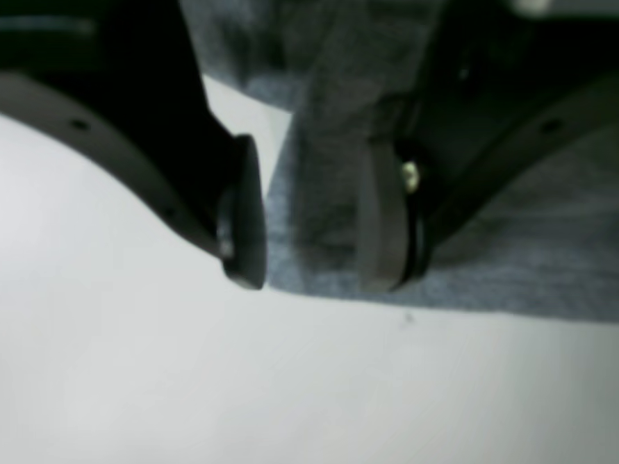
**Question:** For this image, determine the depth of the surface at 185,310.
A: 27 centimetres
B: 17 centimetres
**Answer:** B

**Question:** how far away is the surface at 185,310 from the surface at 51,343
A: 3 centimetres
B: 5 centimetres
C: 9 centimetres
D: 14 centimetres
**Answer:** B

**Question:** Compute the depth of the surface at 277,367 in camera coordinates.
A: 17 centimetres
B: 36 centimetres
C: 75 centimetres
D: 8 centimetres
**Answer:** A

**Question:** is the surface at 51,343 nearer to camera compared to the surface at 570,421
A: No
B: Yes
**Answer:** B

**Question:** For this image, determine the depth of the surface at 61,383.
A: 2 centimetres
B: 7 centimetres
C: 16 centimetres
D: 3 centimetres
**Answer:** C

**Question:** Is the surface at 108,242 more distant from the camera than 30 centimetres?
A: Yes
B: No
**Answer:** B

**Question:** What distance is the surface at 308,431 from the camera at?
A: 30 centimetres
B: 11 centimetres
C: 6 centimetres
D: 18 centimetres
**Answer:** D

